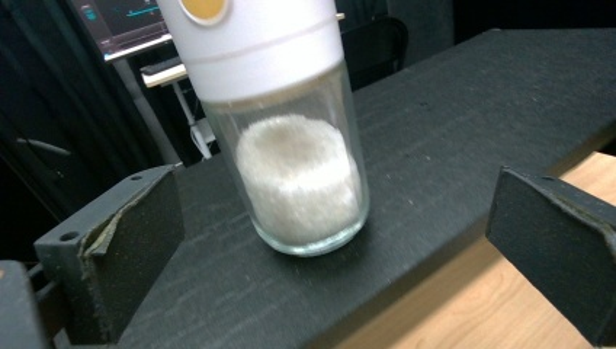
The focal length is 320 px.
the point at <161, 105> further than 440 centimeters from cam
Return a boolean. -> False
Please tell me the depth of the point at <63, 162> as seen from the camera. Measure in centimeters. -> 156.5 centimeters
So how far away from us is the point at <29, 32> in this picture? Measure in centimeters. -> 148.9 centimeters
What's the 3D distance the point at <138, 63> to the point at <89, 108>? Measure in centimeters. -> 36.2 centimeters
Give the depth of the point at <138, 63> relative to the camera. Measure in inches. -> 69.8 inches
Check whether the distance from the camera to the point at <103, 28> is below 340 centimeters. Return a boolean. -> True
